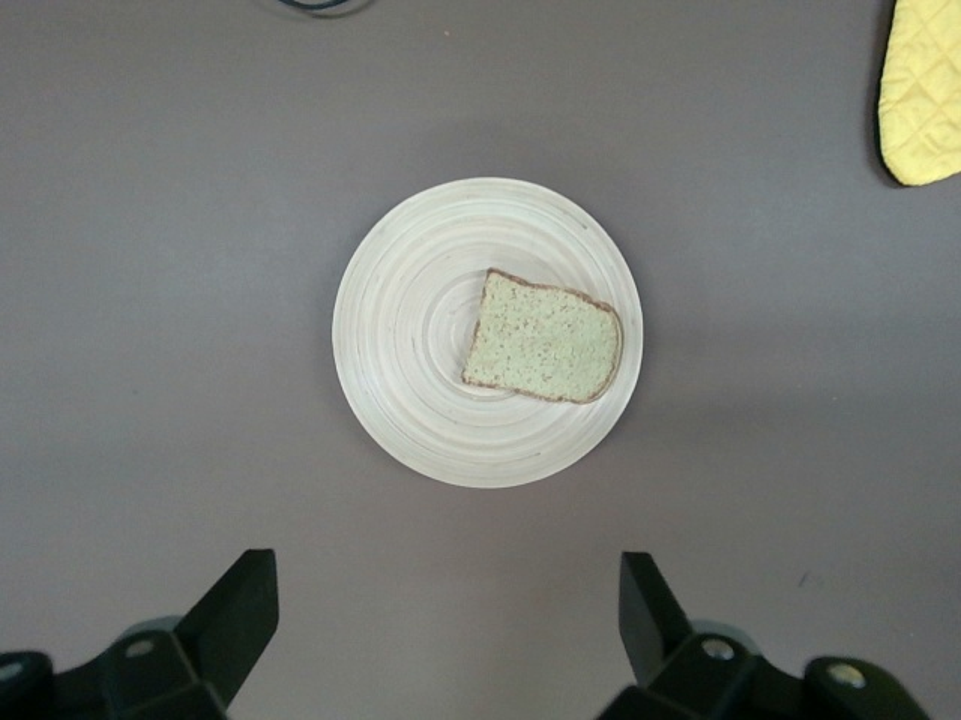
Q1. How far do I shift left or right to line up with the bread? Report lengths in millimetres. Just the number. Positive means right.
A1. 69

Q2. Is the plate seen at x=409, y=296 left or right of the gripper, and by how much? Report lengths in millimetres. Just the number. Use signs: + is right.
A2. -67

Q3. How far away along the pointing direction is the bread from the gripper fingertips? Report lengths in millimetres. Just the number.
A3. 412

Q4. Depth to the plate, please. Report lengths in millimetres. Just the number.
A4. 585

